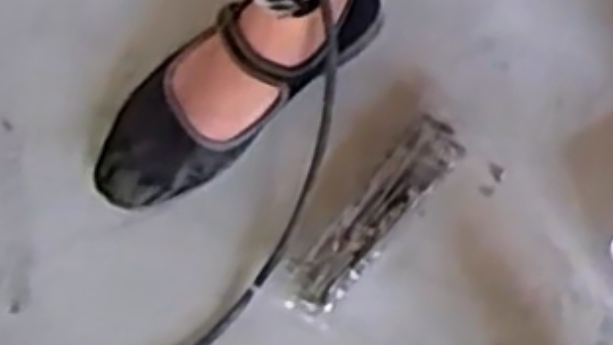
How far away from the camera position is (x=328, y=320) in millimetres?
804

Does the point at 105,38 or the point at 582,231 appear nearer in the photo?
the point at 582,231

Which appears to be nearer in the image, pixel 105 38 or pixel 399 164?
pixel 399 164

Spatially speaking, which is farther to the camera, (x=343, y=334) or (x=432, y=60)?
(x=432, y=60)

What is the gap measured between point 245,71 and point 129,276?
0.170 m

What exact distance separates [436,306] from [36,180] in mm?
315

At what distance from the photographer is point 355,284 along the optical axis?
2.675 feet

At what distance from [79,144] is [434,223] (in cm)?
27.8

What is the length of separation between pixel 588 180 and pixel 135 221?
0.337 metres

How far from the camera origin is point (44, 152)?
895 millimetres

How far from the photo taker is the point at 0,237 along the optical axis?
86.5 centimetres

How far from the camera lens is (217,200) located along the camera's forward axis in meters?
0.857

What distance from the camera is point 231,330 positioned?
2.663 ft

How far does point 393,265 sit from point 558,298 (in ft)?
0.395

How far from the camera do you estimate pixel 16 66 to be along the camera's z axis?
3.063 feet

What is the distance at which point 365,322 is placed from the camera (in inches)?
31.83

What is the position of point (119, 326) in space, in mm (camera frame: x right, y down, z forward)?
(-132, 109, 831)

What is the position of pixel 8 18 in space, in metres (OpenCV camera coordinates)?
(-0.240, -0.124, 0.960)

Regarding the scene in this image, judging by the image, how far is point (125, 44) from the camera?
937 mm

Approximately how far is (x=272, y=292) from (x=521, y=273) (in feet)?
0.588

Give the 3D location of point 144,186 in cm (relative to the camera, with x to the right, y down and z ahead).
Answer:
(-11.5, 1.0, 84.0)
